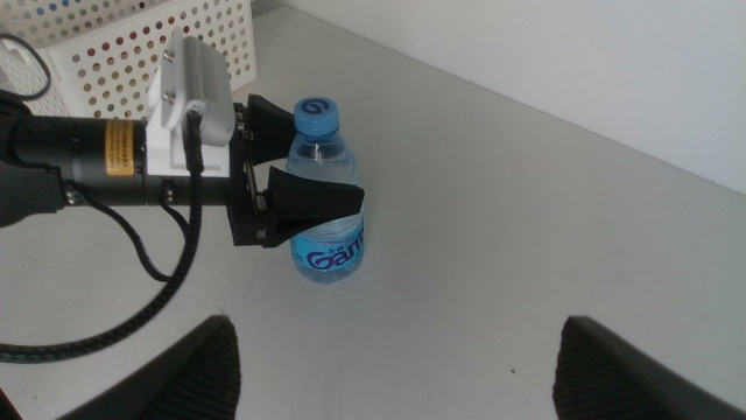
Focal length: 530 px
In top-left-origin pixel coordinates, is the y of the blue cap at (317, 112) minus the y of the bottle at (328, 249) negative or positive?
Negative.

If objects were handed over in order from the top of the image to the bottom, which of the blue cap at (317, 112) or the bottle at (328, 249) would be handed over last?
The bottle.

